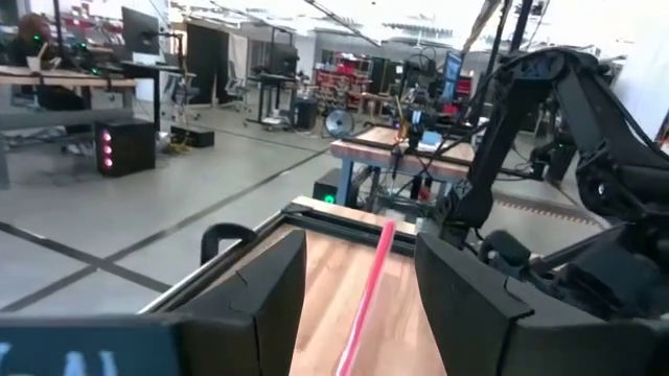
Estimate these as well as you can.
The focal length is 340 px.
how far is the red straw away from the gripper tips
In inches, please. around 6.1 inches
